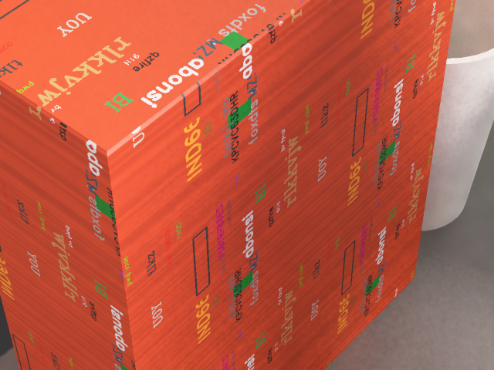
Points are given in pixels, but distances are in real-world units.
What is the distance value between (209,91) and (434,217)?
24.1cm

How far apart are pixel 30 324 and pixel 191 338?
0.058 meters

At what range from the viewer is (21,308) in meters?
0.409

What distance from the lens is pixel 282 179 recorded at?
0.384m

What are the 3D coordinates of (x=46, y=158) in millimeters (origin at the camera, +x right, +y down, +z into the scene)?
(-53, -7, 327)

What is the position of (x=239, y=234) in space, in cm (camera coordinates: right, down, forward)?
(-0.2, 1.5, 38.0)

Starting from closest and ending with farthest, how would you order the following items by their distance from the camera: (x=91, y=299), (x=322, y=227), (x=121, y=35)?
(x=121, y=35)
(x=91, y=299)
(x=322, y=227)

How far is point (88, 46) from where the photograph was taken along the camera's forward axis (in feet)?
1.077

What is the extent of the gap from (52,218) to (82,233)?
0.53 inches

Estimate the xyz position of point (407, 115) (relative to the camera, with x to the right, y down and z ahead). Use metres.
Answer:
(0.057, -0.025, 0.437)

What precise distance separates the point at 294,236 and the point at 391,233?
82 mm

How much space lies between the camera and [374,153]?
431 millimetres

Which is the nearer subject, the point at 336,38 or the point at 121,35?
the point at 121,35

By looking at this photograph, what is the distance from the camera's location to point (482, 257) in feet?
1.774

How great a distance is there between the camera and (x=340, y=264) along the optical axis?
0.458 meters

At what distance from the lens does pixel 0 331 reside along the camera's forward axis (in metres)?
1.001

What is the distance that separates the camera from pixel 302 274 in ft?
1.426

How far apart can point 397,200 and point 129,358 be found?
0.473ft

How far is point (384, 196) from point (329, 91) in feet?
0.291

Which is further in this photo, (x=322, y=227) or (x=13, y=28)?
(x=322, y=227)

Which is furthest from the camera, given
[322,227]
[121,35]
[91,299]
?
[322,227]

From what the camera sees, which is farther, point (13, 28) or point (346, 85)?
point (346, 85)

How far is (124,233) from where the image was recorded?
12.87 inches
